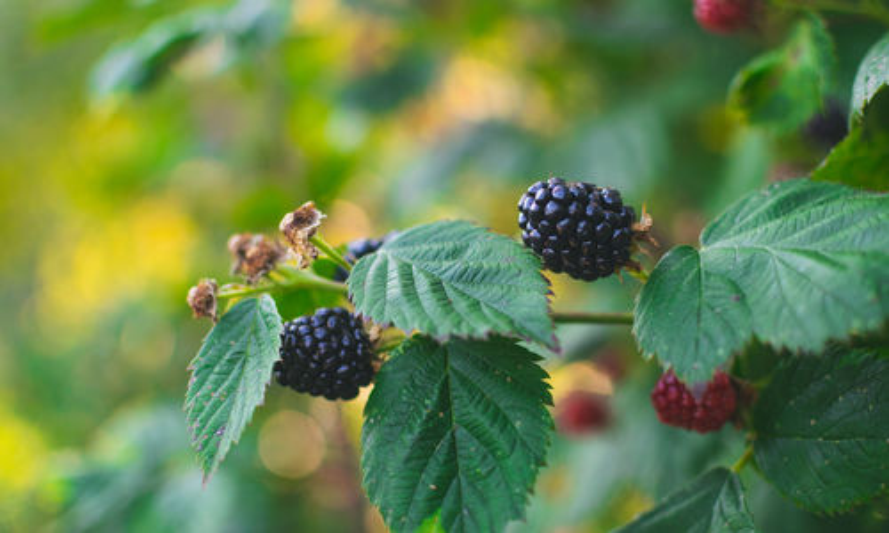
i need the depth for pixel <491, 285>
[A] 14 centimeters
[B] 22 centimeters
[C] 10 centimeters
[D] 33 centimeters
B
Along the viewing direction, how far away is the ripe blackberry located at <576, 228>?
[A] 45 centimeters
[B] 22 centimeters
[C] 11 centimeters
B
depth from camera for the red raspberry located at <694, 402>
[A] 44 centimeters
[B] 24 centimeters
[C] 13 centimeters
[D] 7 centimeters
B
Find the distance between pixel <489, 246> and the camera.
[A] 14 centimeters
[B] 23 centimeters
B
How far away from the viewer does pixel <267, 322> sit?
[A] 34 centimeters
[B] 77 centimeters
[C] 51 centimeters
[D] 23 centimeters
D
